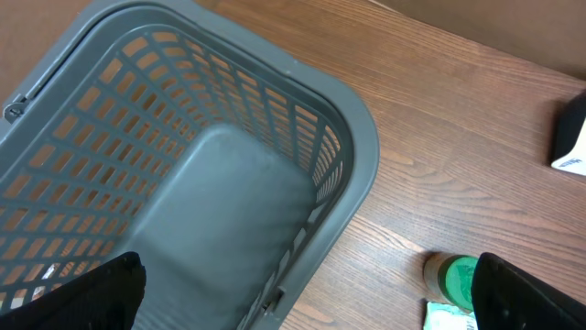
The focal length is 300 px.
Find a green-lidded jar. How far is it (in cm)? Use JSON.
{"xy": [449, 269], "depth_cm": 37.7}
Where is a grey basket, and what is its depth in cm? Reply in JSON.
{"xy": [189, 147], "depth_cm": 50.3}
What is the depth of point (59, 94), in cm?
27.2
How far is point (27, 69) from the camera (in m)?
0.597
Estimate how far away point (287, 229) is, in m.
0.465
